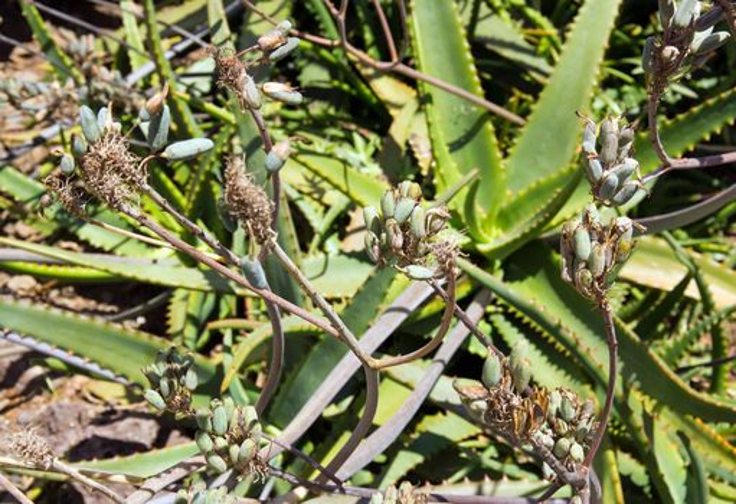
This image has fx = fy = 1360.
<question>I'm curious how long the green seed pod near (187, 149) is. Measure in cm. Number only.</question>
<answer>2.6</answer>
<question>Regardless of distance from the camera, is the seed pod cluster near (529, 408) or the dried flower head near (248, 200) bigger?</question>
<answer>seed pod cluster</answer>
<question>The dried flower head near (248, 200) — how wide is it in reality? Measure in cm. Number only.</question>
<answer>1.9</answer>
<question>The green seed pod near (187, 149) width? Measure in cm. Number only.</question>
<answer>0.9</answer>
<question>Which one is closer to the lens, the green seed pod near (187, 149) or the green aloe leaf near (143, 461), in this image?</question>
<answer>green seed pod</answer>
